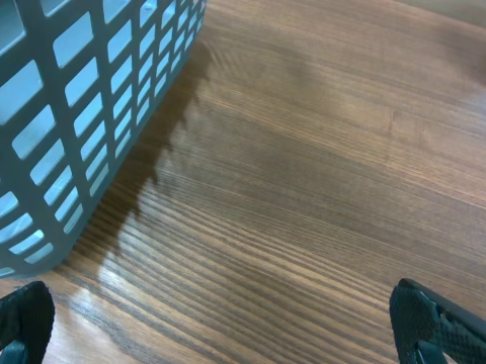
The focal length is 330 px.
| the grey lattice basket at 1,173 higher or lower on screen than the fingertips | Higher |
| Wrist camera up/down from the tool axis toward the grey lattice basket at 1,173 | Up |
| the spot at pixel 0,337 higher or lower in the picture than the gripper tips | Lower |
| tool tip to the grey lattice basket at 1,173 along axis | 5 centimeters |
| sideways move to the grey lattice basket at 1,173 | 9 centimeters left |
